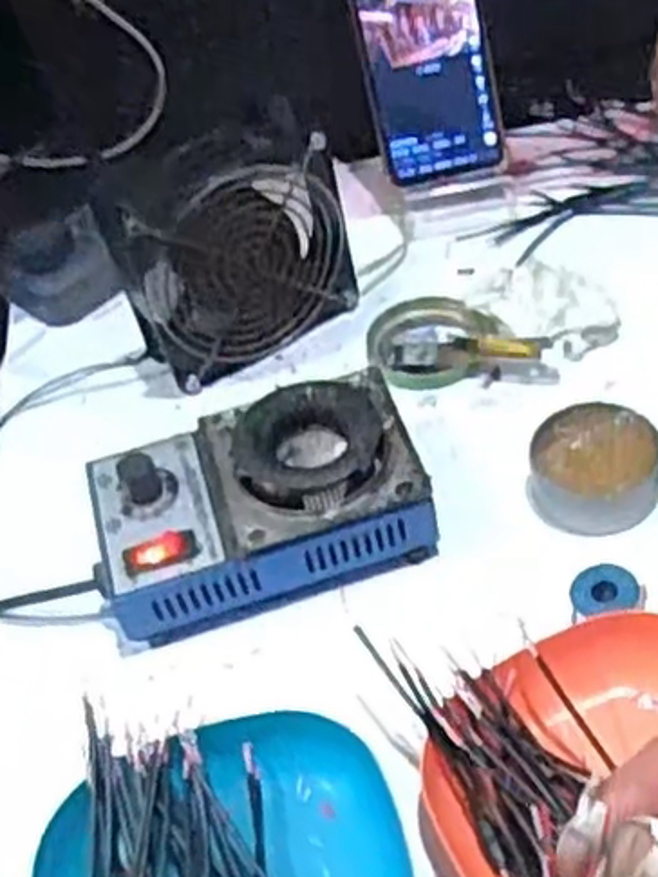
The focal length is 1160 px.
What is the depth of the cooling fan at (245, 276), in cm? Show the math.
Edges: (126, 292), (342, 209)
True span ~ 12.3 cm
Apparent span = sqrt((342 - 126)**2 + (292 - 209)**2) = 231 px
Distance = focal length * true span / apparent span = 1160 * 12.3 / 231 = 61.8 cm
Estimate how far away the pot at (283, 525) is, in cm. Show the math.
Edges: (95, 581), (427, 472)
True span ~ 16.5 cm
Apparent span = sqrt((427 - 95)**2 + (581 - 472)**2) = 349 px
Distance = focal length * true span / apparent span = 1160 * 16.5 / 349 = 54.8 cm
